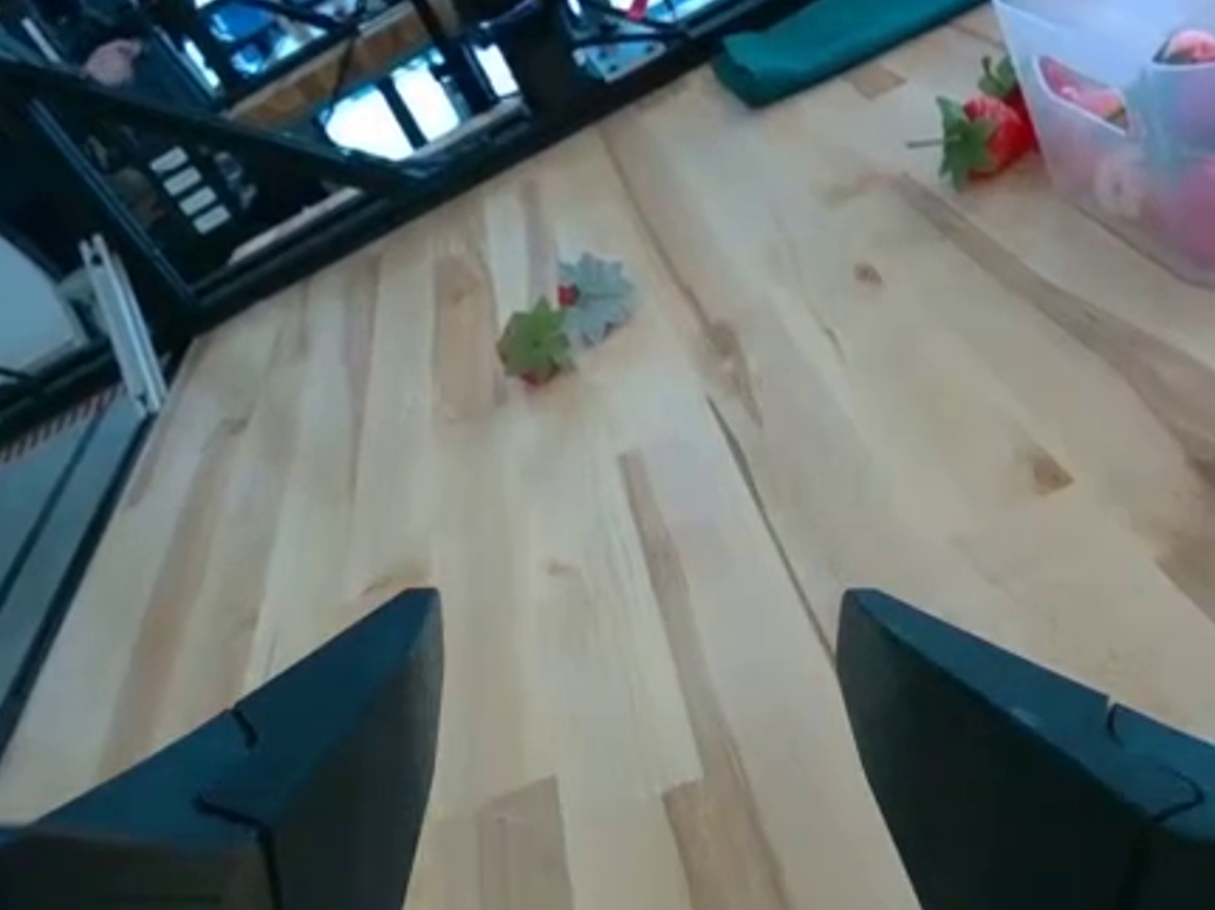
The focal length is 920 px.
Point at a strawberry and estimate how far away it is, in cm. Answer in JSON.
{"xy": [987, 134], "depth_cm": 39.3}
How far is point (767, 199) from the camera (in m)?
0.485
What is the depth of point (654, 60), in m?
0.686
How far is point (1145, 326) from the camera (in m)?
0.300
